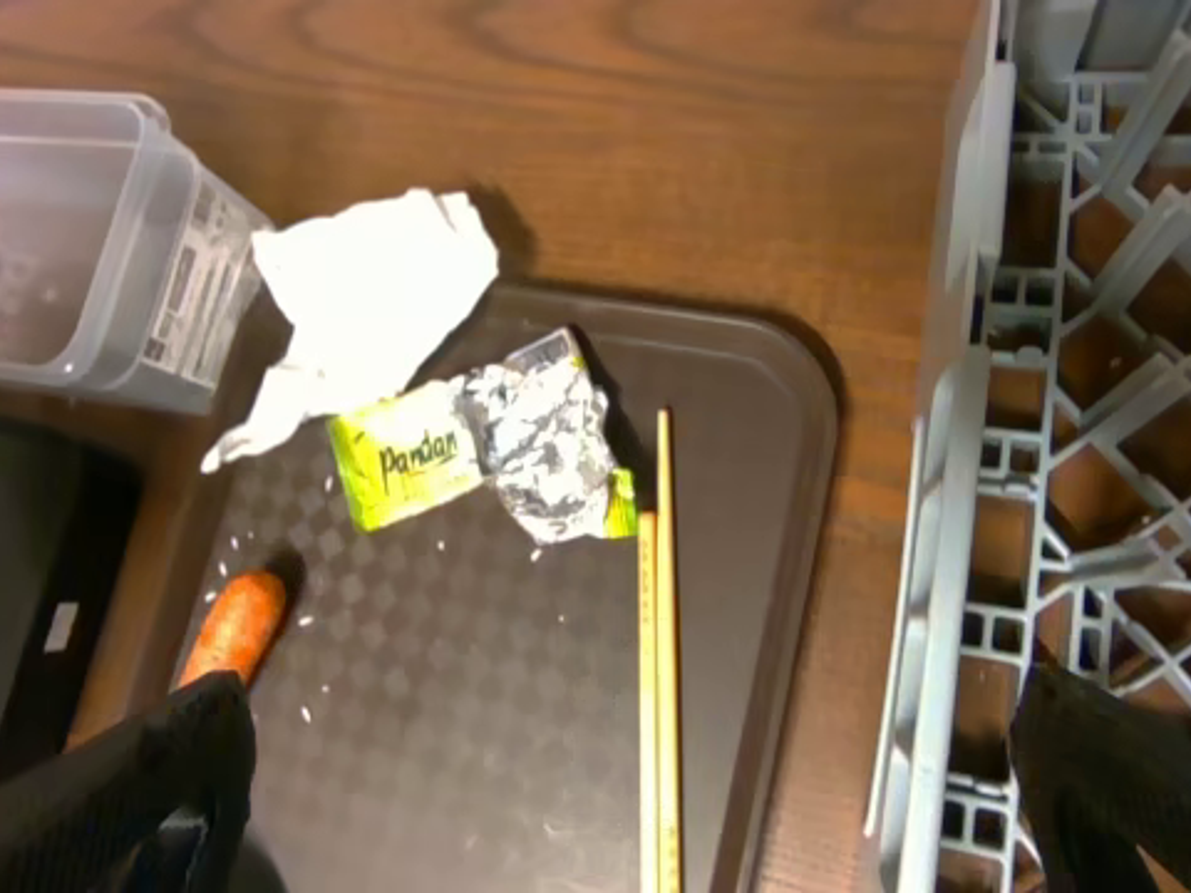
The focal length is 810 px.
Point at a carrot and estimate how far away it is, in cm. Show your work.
Location: (249, 611)
Opposite edges: (207, 621), (265, 649)
Apparent span = √((265 - 207)² + (649 - 621)²) = 64 px
Actual span ≈ 2.9 cm
Depth = focal length × actual span / apparent span = 810 × 2.9 / 64 = 36.7 cm
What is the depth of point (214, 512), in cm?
40.4
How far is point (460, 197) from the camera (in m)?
0.382
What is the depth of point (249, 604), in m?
0.363
